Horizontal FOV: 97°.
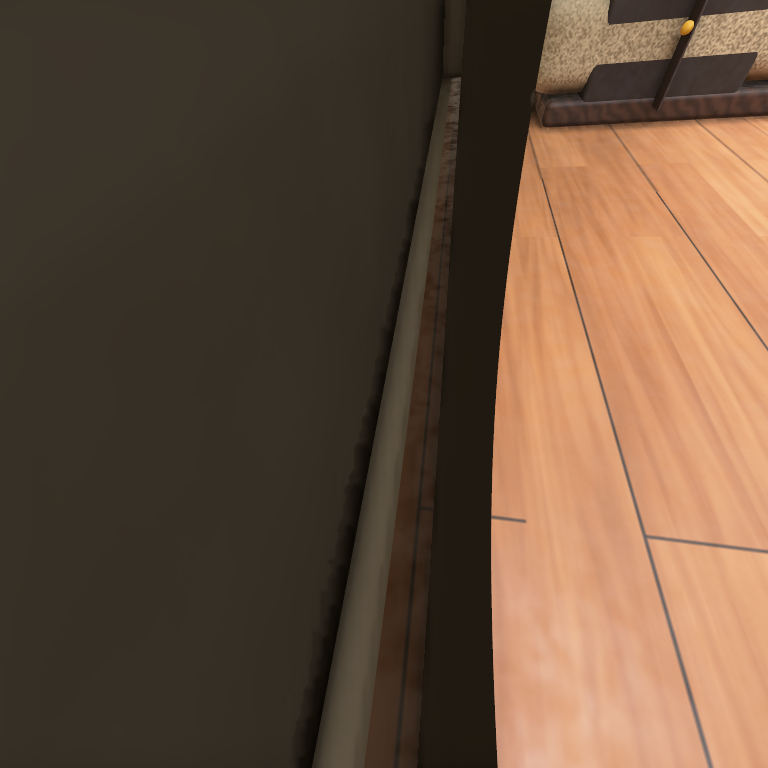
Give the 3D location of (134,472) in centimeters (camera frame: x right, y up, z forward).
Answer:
(-8.2, -2.9, 11.1)

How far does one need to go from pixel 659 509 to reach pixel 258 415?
1.687 ft

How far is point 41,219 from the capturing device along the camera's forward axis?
0.266 ft

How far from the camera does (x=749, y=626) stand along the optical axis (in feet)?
1.178

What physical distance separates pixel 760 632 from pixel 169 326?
0.599 m

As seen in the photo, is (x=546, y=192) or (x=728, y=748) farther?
(x=546, y=192)

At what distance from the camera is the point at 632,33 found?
3.416 ft

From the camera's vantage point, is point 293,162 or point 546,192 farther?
point 546,192

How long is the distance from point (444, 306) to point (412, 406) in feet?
0.853

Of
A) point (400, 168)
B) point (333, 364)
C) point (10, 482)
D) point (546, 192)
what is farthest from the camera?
point (546, 192)

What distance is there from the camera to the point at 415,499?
472 millimetres

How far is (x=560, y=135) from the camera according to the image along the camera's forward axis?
47.59 inches

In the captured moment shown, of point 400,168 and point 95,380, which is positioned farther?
point 400,168

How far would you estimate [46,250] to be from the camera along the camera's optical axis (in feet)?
0.271

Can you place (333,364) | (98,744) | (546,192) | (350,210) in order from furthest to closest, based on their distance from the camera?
(546,192) → (350,210) → (333,364) → (98,744)

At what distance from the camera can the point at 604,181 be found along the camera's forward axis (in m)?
0.975

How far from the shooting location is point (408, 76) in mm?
637

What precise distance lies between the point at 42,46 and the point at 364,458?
43.7cm

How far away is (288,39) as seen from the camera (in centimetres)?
19.0

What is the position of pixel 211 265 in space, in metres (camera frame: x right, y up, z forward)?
(-0.072, 0.049, 0.140)

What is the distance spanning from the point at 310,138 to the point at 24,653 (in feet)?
0.906

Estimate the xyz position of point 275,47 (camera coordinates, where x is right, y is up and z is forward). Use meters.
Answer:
(-0.057, 0.177, 0.177)

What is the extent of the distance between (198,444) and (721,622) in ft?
1.788
